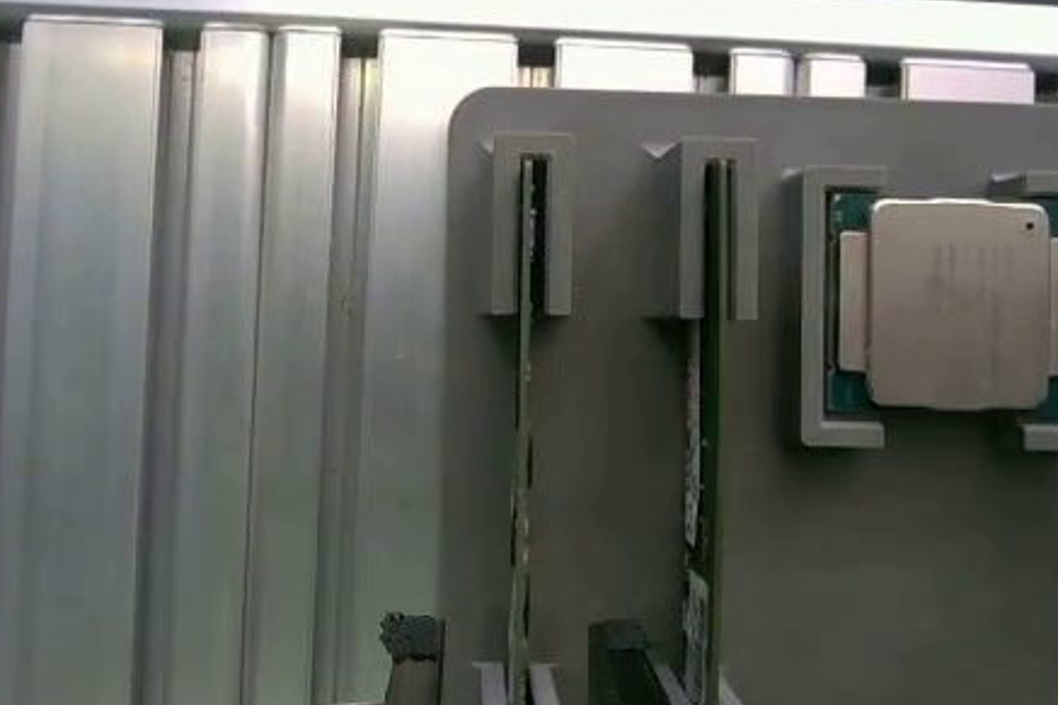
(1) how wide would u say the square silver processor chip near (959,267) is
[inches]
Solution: Looks like 1.5 in.
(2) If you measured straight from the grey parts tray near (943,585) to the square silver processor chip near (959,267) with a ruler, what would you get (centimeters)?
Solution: The distance is about 7.0 cm.
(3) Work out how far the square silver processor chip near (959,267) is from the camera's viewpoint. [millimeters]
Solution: 194 mm, roughly.
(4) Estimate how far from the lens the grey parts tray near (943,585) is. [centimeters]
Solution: Estimated at 20.5 cm.
